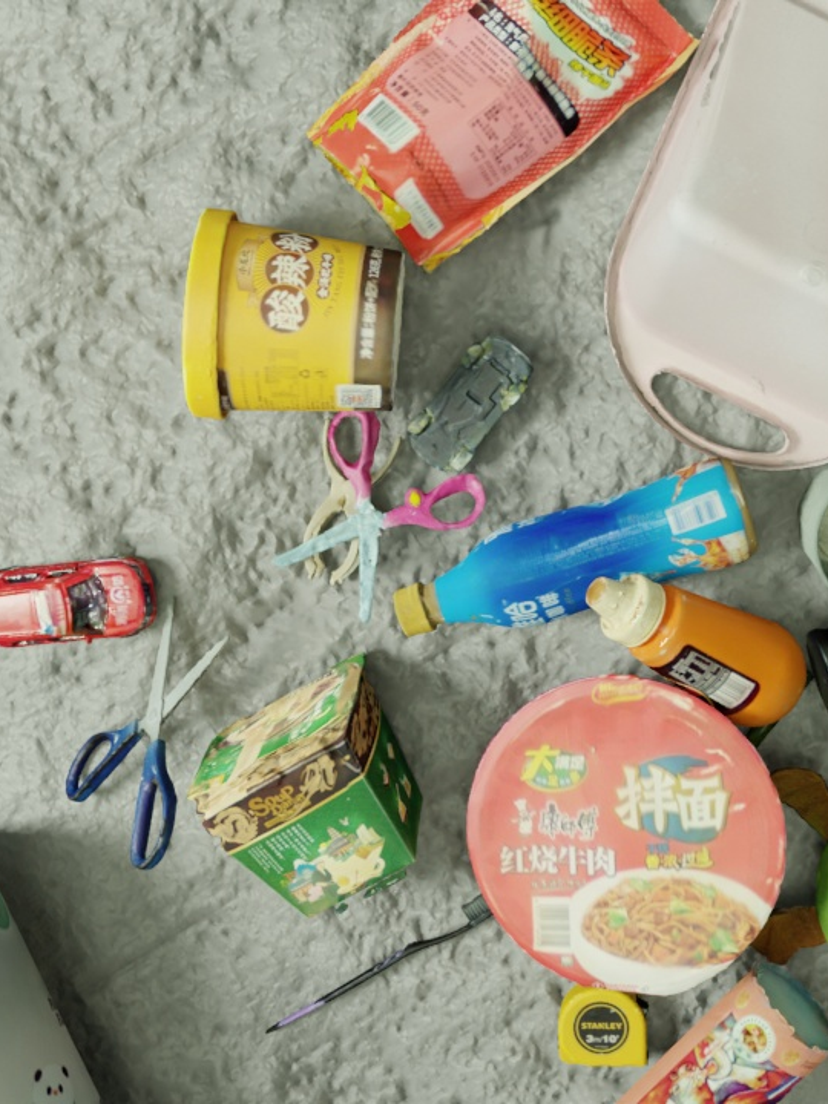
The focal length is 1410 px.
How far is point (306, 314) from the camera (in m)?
0.752
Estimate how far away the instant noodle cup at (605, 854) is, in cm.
85.7
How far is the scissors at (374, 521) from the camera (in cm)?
84.1
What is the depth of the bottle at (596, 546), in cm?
84.5
